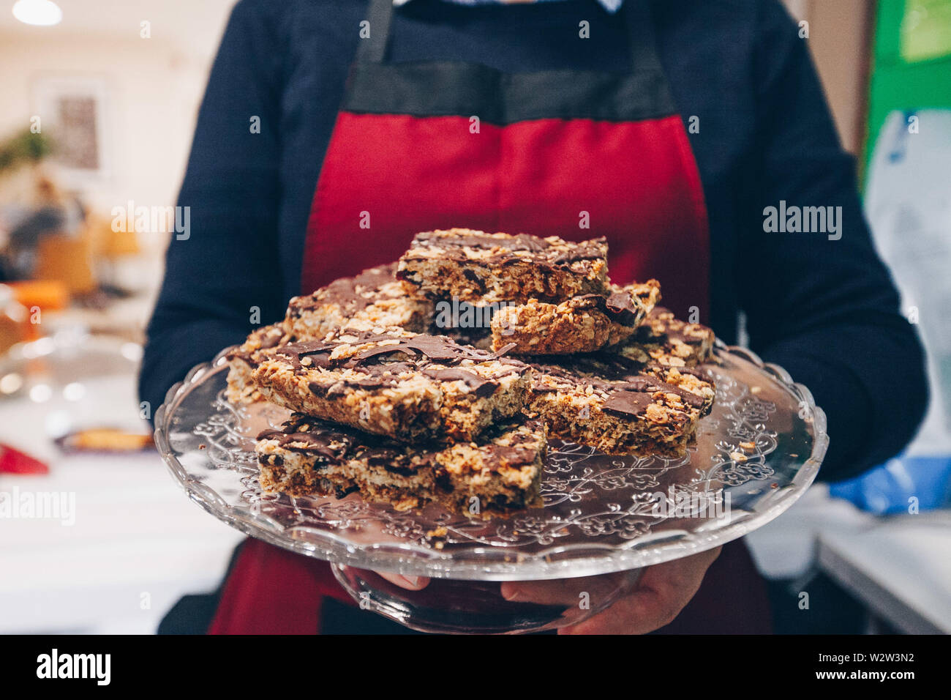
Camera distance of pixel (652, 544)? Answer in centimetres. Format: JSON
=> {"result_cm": 36.9}
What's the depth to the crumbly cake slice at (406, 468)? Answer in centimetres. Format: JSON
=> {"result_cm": 40.3}
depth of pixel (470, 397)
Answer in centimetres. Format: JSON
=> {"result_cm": 41.3}
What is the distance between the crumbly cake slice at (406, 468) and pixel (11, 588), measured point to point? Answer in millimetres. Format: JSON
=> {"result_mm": 352}
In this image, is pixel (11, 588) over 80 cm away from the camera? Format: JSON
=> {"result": false}
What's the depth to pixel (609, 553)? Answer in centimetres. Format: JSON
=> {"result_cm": 36.7}
